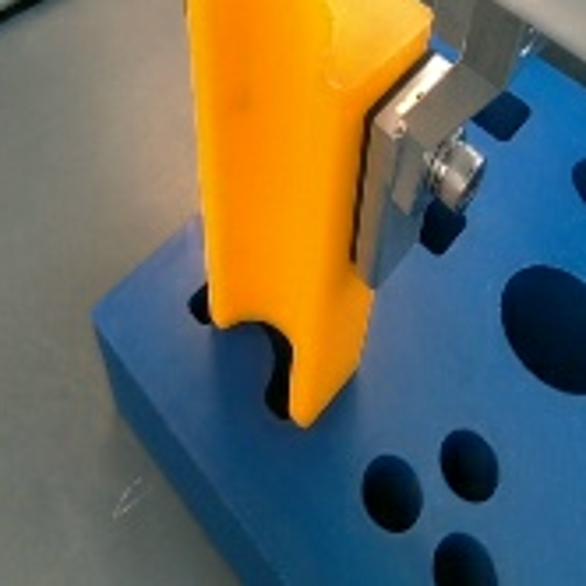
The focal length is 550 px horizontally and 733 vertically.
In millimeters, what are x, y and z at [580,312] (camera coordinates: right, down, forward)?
(113, 6, 217)

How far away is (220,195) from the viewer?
0.15 m

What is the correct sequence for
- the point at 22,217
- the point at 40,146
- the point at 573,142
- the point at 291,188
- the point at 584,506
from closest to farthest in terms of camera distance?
the point at 291,188, the point at 584,506, the point at 573,142, the point at 22,217, the point at 40,146

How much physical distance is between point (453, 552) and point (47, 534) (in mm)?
146

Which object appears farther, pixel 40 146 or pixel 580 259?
pixel 40 146

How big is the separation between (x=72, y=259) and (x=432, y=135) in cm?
21.1

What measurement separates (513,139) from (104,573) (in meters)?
0.22

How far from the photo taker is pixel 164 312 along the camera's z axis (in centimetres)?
19.5

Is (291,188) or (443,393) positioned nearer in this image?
(291,188)

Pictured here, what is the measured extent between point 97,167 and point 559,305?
0.765 ft

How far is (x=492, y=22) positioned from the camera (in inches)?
3.76

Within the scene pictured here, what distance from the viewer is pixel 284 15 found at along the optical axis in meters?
0.12

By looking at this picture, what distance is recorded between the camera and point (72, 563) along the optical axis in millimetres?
202

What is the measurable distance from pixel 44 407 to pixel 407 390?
15.0 centimetres

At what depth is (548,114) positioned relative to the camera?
0.26 meters

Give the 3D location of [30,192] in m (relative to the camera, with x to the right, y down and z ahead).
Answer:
(-0.139, -0.040, 0.286)

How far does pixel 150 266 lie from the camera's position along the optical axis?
204 millimetres

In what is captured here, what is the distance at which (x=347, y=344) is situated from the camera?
16.6 centimetres

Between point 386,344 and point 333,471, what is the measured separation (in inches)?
1.63

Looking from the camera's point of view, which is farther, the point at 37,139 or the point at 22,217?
the point at 37,139

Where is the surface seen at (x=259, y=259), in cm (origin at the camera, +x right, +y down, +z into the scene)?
(-1.0, -0.8, 16.9)

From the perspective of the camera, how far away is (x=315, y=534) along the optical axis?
161 millimetres

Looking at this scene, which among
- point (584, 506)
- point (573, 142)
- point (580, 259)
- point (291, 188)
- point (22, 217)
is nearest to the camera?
point (291, 188)
